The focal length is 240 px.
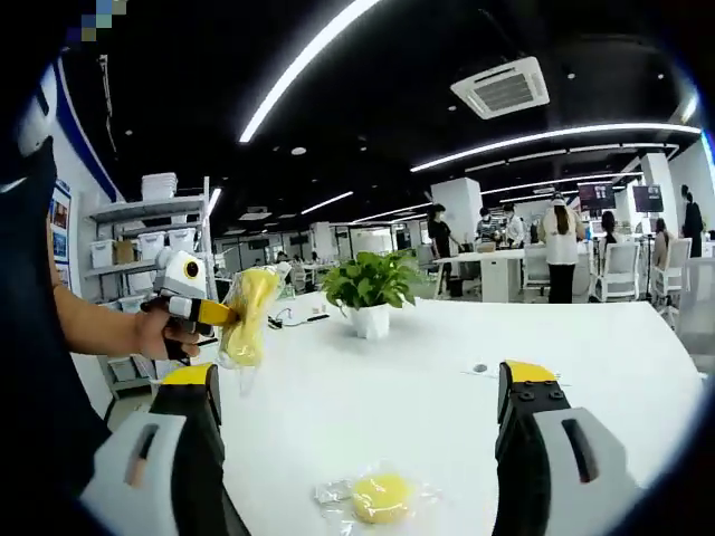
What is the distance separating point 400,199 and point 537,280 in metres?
4.05

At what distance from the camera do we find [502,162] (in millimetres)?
4038

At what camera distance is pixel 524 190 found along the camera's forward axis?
16.044 ft

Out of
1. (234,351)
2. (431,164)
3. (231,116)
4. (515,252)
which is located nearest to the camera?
(234,351)

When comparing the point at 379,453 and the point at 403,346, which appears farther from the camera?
the point at 403,346

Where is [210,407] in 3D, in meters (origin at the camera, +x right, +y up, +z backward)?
(-0.062, -0.060, -0.070)

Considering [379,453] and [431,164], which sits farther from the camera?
[431,164]

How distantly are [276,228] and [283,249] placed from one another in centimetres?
59.1

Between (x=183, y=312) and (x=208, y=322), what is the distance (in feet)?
0.12

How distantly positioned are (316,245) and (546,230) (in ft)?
15.79

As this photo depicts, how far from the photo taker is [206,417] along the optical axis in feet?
0.20

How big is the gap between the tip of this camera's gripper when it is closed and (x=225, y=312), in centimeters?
17.0

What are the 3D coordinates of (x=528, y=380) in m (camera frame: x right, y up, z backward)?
(0.069, -0.047, -0.068)

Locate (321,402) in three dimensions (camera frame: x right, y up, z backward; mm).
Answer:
(-88, -322, -476)

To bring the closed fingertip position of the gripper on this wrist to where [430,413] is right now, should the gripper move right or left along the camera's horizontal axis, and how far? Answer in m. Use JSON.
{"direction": "right", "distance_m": 0.132}

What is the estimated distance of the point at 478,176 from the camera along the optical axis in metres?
4.99

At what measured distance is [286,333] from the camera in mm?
1029

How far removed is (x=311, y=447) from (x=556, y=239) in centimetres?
266.3

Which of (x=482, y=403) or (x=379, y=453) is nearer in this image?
(x=379, y=453)

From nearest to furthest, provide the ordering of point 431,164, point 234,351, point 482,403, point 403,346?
1. point 234,351
2. point 482,403
3. point 403,346
4. point 431,164

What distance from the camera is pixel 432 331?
2.750 feet

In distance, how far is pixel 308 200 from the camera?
5.57 metres

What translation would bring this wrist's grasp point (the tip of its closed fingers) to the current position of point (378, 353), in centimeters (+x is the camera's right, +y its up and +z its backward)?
(5.1, -23.4, -59.7)

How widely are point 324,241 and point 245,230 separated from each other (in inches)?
81.15

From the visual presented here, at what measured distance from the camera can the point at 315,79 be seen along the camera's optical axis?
1.81 meters

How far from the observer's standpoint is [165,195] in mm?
1712

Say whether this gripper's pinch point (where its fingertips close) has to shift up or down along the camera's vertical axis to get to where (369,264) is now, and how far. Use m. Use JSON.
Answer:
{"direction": "up", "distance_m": 0.056}
